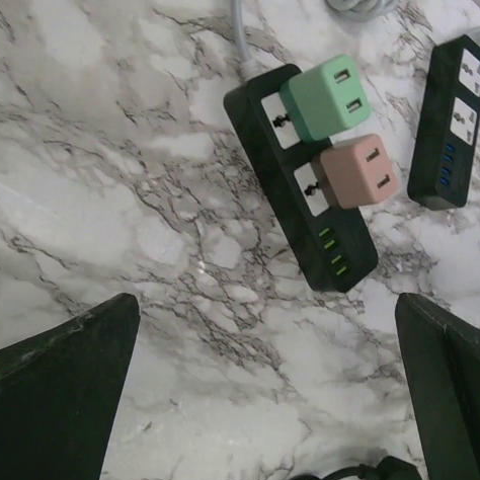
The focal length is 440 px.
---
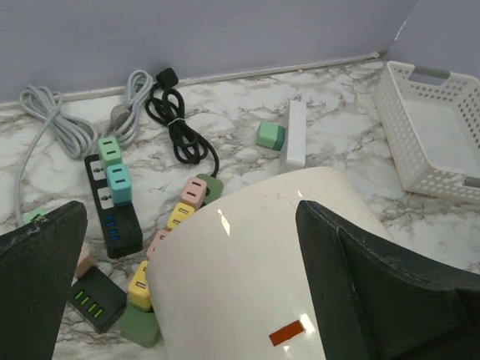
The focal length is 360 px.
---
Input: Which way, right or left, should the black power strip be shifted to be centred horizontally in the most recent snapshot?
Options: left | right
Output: right
